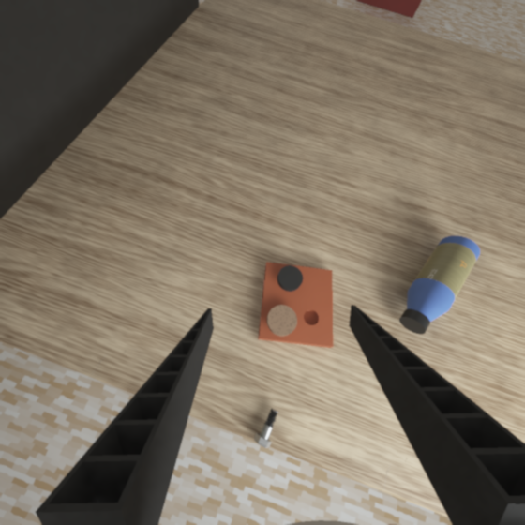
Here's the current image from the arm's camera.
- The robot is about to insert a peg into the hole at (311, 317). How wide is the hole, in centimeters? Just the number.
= 1.9
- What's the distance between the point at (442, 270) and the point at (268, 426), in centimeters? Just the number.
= 27.6
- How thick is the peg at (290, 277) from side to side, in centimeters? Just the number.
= 3.2
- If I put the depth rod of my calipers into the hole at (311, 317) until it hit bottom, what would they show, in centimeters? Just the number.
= 0.8
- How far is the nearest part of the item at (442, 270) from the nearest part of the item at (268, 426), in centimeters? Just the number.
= 18.3
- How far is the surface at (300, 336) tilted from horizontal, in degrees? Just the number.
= 0
